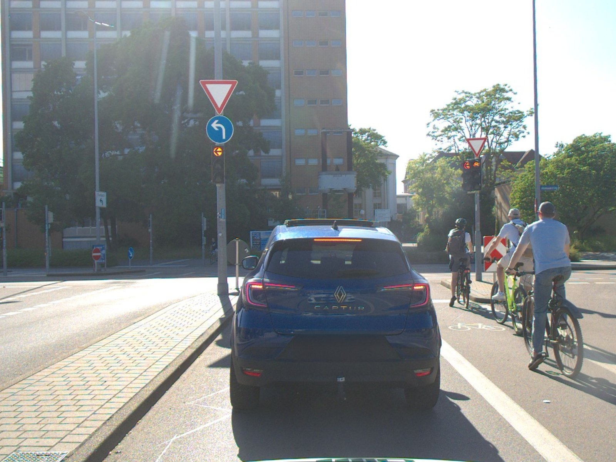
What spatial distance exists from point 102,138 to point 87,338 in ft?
147

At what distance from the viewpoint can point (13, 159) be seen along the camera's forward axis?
79.3m

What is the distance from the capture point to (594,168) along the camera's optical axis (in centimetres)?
4204

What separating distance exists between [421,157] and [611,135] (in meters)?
33.8

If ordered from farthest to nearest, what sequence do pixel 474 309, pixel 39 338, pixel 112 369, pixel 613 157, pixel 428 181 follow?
pixel 428 181 > pixel 613 157 > pixel 474 309 > pixel 39 338 > pixel 112 369

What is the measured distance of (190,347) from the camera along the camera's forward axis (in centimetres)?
768

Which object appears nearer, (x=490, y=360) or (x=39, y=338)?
(x=490, y=360)

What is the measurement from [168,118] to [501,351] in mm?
46994

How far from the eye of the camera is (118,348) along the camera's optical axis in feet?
24.6

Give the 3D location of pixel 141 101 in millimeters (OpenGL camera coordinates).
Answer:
(-13212, 9814, -50037)

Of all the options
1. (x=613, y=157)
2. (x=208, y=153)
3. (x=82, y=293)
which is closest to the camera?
(x=82, y=293)

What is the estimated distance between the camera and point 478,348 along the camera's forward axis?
8.04 metres

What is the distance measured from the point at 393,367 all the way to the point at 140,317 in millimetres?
7371

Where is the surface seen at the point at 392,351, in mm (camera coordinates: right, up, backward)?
(664, -901, -4845)

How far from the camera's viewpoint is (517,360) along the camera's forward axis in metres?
7.34

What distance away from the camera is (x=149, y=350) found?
24.0ft

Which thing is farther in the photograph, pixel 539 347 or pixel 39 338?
pixel 39 338

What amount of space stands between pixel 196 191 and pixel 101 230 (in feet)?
66.6

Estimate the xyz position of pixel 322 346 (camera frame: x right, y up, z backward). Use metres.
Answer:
(0.12, -0.85, -4.79)

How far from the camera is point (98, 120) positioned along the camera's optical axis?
5062 cm

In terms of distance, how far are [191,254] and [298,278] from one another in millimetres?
47401

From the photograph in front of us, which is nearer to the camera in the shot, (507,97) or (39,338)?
(39,338)

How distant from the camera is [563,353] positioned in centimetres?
703
